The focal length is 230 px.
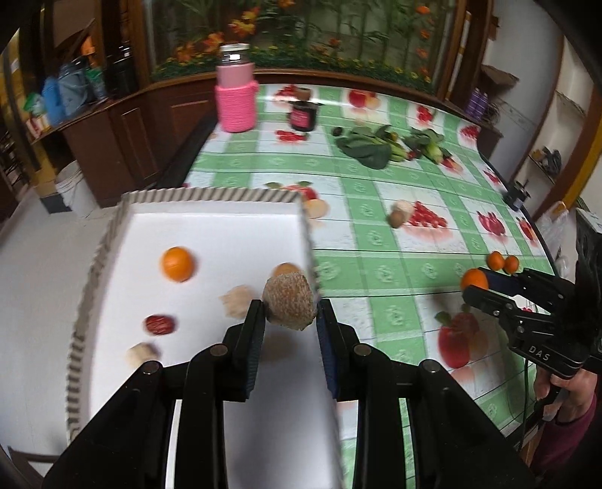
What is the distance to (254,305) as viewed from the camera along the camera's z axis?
111mm

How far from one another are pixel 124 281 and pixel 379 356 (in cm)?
24.7

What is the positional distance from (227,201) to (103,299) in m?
0.184

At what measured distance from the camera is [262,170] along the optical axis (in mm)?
347

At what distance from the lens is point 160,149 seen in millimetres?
1228

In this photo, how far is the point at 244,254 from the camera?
24.5cm

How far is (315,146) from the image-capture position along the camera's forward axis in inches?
16.04

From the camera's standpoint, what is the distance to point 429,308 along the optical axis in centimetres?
22.2

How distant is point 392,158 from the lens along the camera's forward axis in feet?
1.293

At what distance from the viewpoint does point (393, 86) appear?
3.302 ft

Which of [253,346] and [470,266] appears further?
[470,266]

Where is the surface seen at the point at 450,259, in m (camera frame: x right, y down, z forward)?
(0.225, 0.018, 0.267)

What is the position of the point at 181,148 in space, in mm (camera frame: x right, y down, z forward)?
(-213, -194, 391)

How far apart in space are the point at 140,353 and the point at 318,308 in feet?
0.489

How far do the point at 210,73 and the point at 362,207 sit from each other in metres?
1.162

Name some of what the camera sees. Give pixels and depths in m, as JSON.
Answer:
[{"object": "white tray", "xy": [211, 229], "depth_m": 0.259}, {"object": "brown rough fruit", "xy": [289, 302], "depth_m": 0.112}]

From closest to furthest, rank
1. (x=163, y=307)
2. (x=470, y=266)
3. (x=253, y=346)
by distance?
(x=253, y=346), (x=163, y=307), (x=470, y=266)
